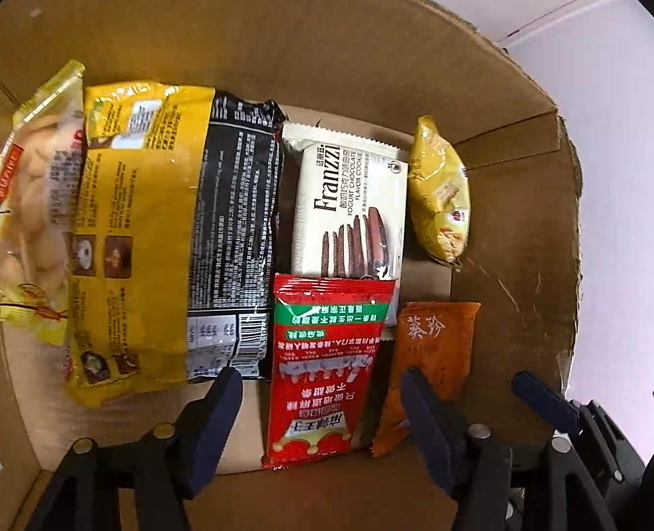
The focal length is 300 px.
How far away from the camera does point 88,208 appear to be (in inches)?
3.83

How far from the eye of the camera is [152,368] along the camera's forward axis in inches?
4.53

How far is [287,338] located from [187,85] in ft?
0.459

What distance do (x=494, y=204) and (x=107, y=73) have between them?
24.8cm

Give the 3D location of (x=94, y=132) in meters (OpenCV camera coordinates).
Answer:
(-0.106, -0.064, 0.097)

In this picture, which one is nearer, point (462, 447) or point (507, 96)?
point (462, 447)

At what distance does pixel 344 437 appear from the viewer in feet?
0.541

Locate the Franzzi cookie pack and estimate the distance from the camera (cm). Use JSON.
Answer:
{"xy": [349, 204], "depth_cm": 14.7}

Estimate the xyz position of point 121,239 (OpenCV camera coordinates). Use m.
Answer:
(-0.086, -0.012, 0.104)

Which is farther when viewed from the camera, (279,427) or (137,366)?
(279,427)

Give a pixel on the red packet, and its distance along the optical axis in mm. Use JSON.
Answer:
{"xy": [327, 366], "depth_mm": 147}

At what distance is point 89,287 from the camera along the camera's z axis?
99 mm

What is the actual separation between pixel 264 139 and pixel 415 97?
92 mm

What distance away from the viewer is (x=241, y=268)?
0.422 ft

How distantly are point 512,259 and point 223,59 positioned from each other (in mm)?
206

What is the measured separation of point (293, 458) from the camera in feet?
0.510

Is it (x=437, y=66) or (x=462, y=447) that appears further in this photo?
(x=437, y=66)

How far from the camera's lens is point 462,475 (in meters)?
0.058

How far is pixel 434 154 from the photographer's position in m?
0.156
